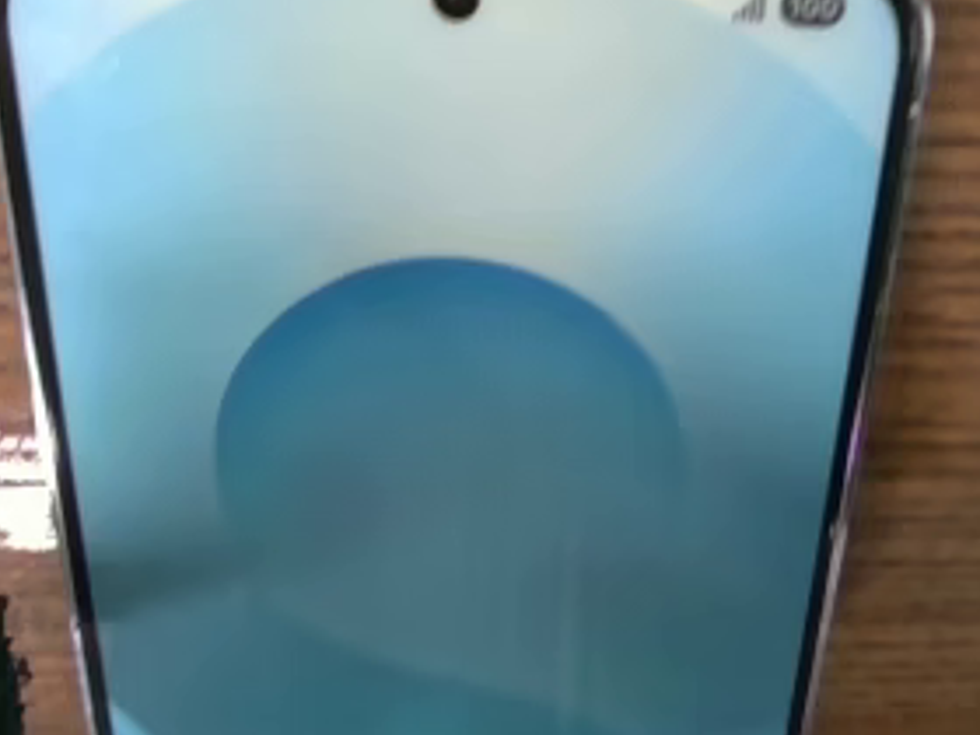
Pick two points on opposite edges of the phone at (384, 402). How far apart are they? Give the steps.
Real size ≈ 7.1 cm
Edge pixels: (40, 402), (862, 402)
Apparent size = 862 - 40 = 822 px
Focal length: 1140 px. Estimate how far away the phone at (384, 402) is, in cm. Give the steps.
Distance from the camera = focal length × real size / apparent size = 1140 × 7.1 / 822 = 9.8 cm
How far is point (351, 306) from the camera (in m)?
0.09
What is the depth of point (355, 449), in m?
0.10
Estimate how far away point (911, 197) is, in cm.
10.1
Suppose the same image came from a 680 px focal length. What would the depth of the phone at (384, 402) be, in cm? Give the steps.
Distance from the camera = focal length × real size / apparent size = 680 × 7.1 / 822 = 5.9 cm
